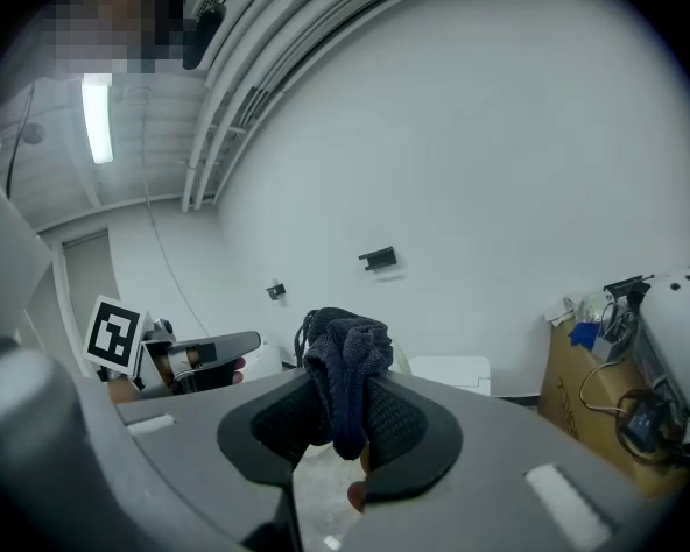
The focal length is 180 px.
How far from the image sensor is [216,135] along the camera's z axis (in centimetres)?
110.3

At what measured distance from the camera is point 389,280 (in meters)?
0.980

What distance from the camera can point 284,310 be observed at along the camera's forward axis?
1.728 meters

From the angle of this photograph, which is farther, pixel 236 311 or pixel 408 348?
pixel 236 311

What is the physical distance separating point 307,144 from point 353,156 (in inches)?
16.19

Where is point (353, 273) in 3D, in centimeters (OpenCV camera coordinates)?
(5.6, -1.8, 111.0)

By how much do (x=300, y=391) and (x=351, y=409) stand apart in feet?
0.120

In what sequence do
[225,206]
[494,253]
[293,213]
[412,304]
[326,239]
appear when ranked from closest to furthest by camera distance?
1. [494,253]
2. [412,304]
3. [326,239]
4. [293,213]
5. [225,206]

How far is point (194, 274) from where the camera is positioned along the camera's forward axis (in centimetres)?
192.2

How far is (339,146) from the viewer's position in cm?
91.2

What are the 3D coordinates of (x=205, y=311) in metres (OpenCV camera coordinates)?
(-1.850, 0.467, 1.943)

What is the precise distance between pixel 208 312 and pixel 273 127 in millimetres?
2278

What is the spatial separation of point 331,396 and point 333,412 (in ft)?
0.036

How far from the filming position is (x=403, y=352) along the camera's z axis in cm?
104.4

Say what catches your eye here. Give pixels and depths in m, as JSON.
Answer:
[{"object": "cloth", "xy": [346, 368], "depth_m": 0.092}]

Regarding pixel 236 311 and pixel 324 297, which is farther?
pixel 236 311

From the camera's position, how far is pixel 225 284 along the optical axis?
2224 millimetres

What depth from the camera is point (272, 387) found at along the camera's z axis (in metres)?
0.071
